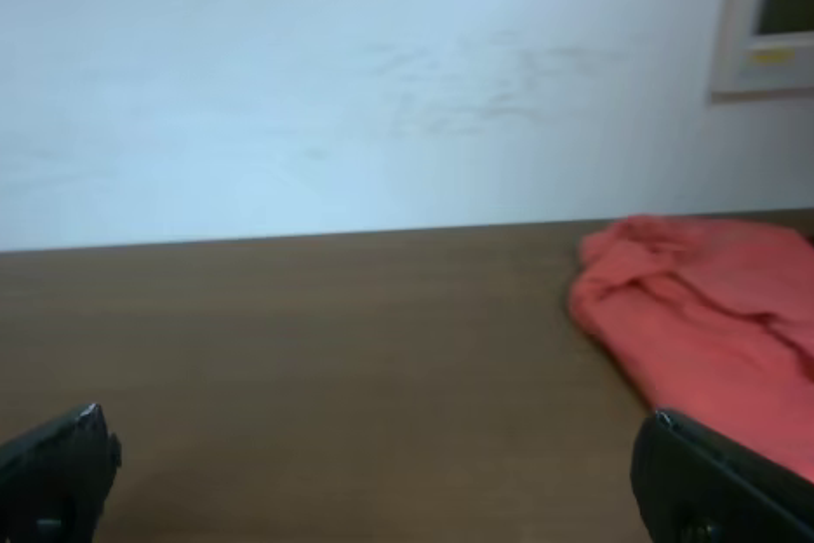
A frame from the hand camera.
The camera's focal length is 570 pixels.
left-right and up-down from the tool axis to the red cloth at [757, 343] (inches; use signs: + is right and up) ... [+11.0, -6.9]
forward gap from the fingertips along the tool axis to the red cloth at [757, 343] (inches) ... 10.6
